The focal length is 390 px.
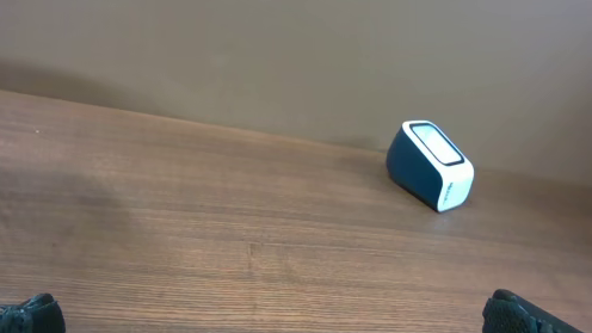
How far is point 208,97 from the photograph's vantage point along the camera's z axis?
1.950ft

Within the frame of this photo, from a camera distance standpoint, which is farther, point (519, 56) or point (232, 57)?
point (519, 56)

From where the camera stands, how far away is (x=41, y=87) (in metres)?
0.547

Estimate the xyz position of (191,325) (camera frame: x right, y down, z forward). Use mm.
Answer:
(-79, 119, 285)

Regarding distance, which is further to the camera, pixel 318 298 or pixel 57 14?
pixel 57 14

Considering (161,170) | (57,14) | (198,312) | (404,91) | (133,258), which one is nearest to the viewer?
(198,312)

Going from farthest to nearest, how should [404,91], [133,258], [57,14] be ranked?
1. [404,91]
2. [57,14]
3. [133,258]

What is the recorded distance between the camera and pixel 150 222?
14.68 inches

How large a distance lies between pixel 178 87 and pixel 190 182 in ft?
0.627

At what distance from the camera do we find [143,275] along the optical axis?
0.314 metres

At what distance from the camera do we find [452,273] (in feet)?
1.421

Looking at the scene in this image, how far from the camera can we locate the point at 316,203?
0.487 metres

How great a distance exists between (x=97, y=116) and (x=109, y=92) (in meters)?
0.049

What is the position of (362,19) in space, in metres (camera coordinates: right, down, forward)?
(0.096, -0.214, 0.573)

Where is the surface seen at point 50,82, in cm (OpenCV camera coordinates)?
(-35.3, -12.0, 54.5)

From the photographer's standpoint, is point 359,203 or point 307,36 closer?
point 359,203

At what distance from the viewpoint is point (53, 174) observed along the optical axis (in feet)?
1.303

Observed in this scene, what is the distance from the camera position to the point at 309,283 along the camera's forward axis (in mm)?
358

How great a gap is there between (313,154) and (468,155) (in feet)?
1.052

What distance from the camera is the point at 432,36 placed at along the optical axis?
0.604 m

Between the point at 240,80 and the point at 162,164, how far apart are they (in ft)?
0.626

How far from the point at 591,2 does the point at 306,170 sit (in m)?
0.518

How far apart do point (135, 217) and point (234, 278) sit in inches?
4.71
